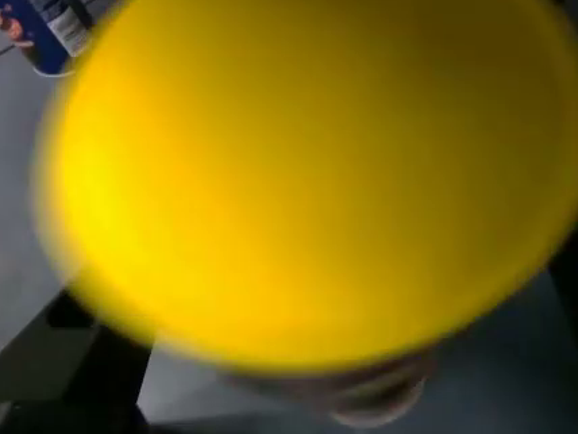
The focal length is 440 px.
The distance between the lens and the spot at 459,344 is 8.7in.
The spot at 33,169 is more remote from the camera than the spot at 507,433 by 5.6in.
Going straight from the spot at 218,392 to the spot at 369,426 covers 3.1in.
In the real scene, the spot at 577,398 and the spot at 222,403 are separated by 6.8in, point to point.
